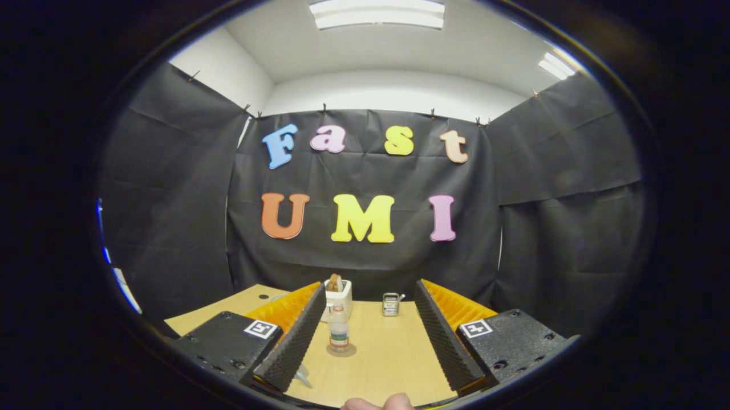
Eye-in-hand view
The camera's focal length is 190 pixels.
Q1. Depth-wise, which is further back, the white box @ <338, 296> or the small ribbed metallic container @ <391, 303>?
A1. small ribbed metallic container

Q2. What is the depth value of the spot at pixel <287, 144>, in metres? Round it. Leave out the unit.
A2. 1.16

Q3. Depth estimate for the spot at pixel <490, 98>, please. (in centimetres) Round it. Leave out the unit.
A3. 129

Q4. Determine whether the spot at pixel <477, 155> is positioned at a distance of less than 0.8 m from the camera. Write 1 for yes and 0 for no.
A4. 0

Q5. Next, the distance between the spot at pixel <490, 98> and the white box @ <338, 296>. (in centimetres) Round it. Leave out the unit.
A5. 233

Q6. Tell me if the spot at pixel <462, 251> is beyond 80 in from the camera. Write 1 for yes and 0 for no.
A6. 0

